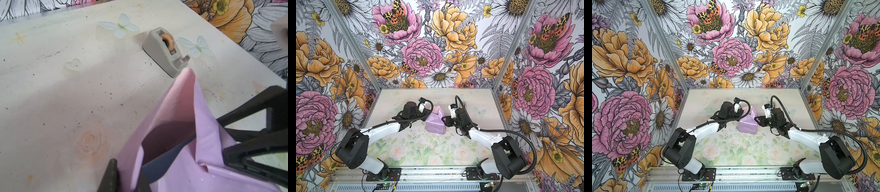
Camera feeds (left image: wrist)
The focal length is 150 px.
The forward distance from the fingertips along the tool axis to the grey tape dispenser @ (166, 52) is 27.7 cm.
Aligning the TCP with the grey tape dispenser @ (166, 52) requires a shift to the right.
